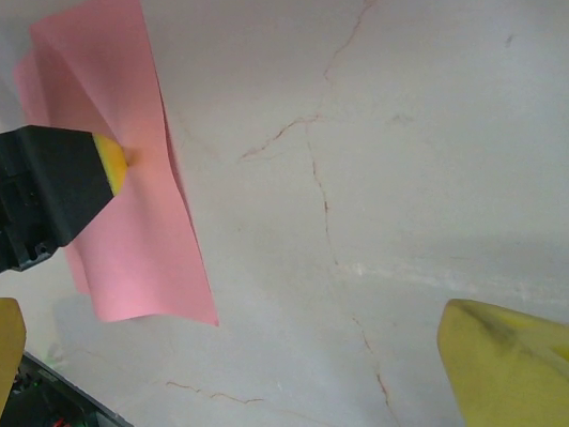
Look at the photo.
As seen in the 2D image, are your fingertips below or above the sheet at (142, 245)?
below
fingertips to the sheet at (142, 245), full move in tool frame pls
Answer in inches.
2.2 inches to the left / 3.5 inches down / 5.8 inches forward
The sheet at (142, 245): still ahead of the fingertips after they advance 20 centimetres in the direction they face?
no
